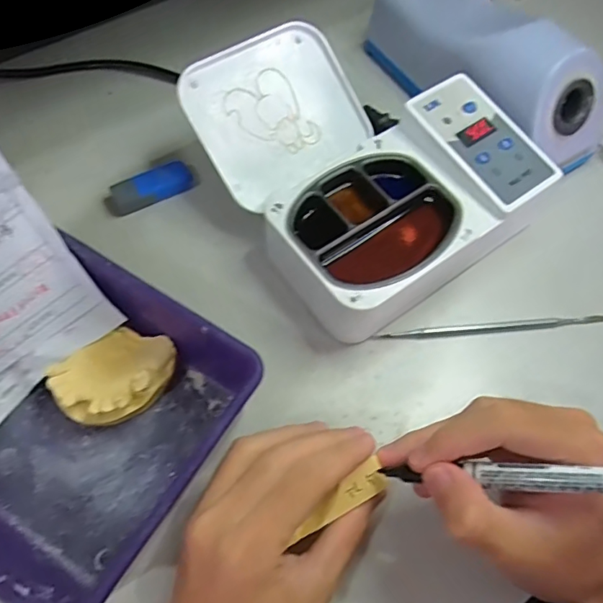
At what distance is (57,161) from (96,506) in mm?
276

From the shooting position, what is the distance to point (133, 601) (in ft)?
0.924

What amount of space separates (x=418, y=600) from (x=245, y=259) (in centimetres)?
24.5

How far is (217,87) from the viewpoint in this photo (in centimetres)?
36.9

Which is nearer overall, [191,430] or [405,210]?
[191,430]

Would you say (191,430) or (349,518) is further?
(191,430)

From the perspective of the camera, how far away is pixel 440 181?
1.183ft

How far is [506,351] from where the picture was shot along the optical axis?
36.0 centimetres

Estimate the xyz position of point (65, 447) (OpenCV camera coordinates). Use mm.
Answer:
(-143, 89, 316)

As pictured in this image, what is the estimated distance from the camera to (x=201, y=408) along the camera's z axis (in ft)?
1.081

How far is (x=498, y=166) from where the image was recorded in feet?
1.177

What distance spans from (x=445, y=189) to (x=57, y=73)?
0.380 meters

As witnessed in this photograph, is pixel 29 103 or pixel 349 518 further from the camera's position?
pixel 29 103

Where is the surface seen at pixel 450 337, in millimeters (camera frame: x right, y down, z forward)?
(103, 25, 359)

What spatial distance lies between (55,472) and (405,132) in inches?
12.83

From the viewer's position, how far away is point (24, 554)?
26.4 centimetres

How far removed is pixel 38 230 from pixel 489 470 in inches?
11.03

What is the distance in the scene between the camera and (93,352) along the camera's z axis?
0.322 m

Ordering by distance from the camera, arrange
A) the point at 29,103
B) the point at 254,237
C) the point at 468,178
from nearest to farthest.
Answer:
the point at 468,178, the point at 254,237, the point at 29,103

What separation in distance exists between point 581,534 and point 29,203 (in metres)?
0.335

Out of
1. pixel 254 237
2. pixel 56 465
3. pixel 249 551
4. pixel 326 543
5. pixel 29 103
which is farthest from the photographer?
pixel 29 103

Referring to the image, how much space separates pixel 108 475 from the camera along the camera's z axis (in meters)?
0.309

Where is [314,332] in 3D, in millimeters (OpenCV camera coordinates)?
(9, 21, 358)
